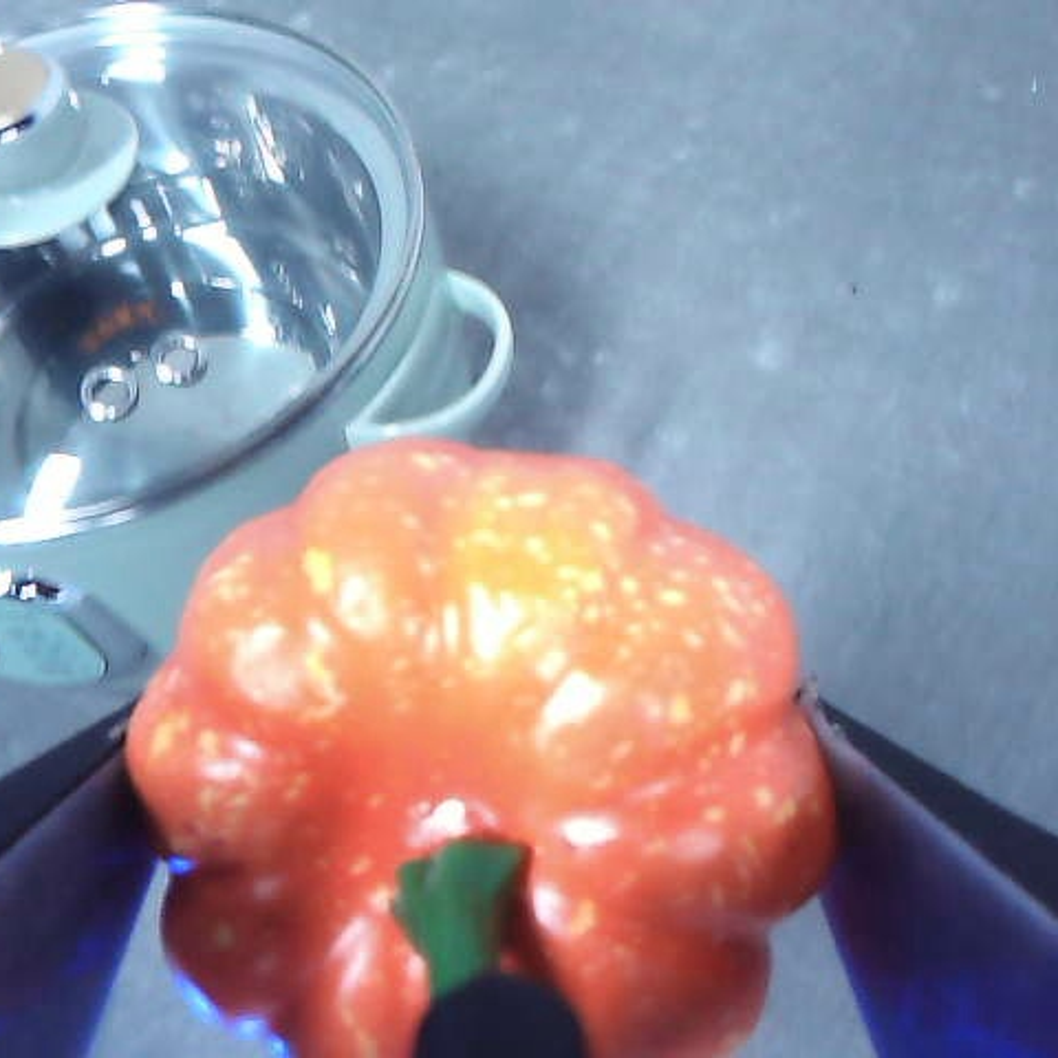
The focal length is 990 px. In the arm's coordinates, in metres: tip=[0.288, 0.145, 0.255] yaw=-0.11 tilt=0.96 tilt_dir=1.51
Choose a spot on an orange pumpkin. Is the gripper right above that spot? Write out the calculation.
Orange pumpkin: at (488, 752)
Going straight down, the gripper lands at: (481, 717)
Gap right in the image ≈ 0.003 m
Gap up in the image ≈ -0.020 m
Image right, in the arm's axes = (cos(yaw), sin(yaw)) = (cos(-0.11), sin(-0.11)) = (0.994, -0.110)
Image up, in the arm's axes = (-sin(yaw), cos(yaw)) = (0.110, 0.994)
Move = gap right × image right + gap up × image up = 0.003 × (0.994, -0.110) + (-0.020) × (0.110, 0.994) = (0.001, -0.020) m
Goal = tip + move = (0.288, 0.145) + (0.001, -0.020) = (0.289, 0.125) m
Distance to move = √(0.001² + (-0.020)²) = 0.02002 m
Lined up (within 0.02 m)? 0.02002 ≥ 0.02, so no
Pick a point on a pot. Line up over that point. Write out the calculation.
Pot: at (27, 574)
Going straight down, the gripper lands at: (481, 717)
Gap right in the image ≈ -0.142 m
Gap up in the image ≈ 0.097 m
Image right, in the arm's axes = (cos(yaw), sin(yaw)) = (cos(-0.11), sin(-0.11)) = (0.994, -0.110)
Image up, in the arm's axes = (-sin(yaw), cos(yaw)) = (0.110, 0.994)
Move = gap right × image right + gap up × image up = -0.142 × (0.994, -0.110) + 0.097 × (0.110, 0.994) = (-0.130, 0.112) m
Goal = tip + move = (0.288, 0.145) + (-0.130, 0.112) = (0.158, 0.257) m
Distance to move = √((-0.130)² + 0.112²) = 0.172 m
Lined up before moving (within 0.02 m)? 0.172 ≥ 0.02, so no
